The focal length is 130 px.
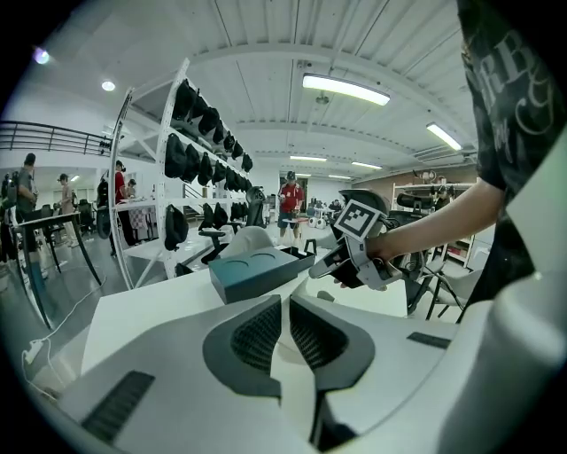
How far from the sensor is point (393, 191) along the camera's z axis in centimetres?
395.0

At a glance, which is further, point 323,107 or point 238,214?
point 323,107

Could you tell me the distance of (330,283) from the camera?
1.345ft

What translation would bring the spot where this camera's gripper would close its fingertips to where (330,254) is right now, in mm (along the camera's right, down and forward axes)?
(81, -1, 153)

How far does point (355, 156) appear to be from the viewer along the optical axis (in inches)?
160.67

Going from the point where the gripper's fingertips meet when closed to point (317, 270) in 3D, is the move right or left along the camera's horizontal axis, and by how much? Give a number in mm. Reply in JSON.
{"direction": "right", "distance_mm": 60}

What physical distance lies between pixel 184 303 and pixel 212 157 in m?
1.256

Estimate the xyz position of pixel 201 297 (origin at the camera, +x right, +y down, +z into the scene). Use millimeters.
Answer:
(-233, 190, 309)

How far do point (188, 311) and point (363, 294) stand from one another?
1.567 feet

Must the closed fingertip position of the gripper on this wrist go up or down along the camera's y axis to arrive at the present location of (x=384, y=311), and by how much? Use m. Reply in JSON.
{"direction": "down", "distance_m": 0.163}

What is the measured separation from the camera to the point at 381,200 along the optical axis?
1.726 feet

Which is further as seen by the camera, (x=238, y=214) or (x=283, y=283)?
(x=238, y=214)

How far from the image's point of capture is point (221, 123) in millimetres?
1081

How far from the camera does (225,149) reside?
138.1 centimetres

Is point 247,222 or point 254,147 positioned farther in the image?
point 254,147

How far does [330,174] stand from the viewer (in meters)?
4.745

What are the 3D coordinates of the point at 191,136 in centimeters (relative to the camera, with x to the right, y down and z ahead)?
(-87.3, -85.5, 93.9)

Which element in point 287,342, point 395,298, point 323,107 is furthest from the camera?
point 323,107

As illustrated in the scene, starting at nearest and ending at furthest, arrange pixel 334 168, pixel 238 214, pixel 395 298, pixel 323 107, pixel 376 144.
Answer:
pixel 395 298 → pixel 238 214 → pixel 323 107 → pixel 376 144 → pixel 334 168

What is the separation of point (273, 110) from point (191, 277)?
10.498ft

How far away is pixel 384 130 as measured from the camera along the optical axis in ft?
7.761

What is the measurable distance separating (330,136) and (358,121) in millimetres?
906

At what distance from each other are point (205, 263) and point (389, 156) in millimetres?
5516

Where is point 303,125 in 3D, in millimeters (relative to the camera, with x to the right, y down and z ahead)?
(402, -2439, 2697)

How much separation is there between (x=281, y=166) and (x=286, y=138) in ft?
4.253

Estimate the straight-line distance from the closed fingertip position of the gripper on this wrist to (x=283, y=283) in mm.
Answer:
312

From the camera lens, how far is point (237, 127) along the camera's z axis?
8.881 ft
